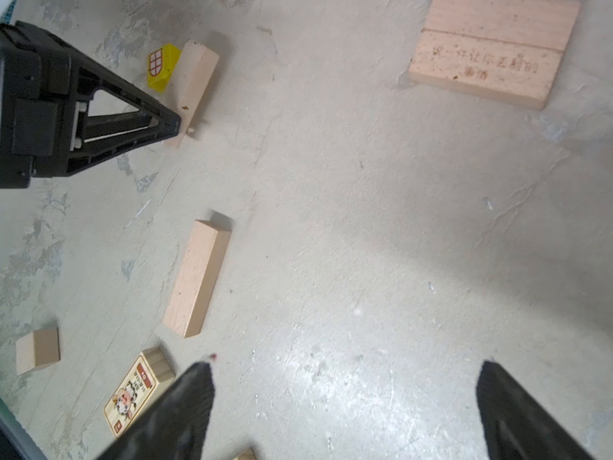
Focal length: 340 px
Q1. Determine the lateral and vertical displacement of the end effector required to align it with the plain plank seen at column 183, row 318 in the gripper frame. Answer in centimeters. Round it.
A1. To center the plain plank seen at column 183, row 318 on the tool axis, the gripper moves 11 centimeters to the left and 9 centimeters down.

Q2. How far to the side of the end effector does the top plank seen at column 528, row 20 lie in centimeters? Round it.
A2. Something like 10 centimeters to the right.

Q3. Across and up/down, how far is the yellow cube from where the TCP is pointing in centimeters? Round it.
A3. Approximately 15 centimeters to the left and 6 centimeters up.

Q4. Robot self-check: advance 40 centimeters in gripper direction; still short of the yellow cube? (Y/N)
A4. N.

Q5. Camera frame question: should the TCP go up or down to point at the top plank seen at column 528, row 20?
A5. Camera frame says up.

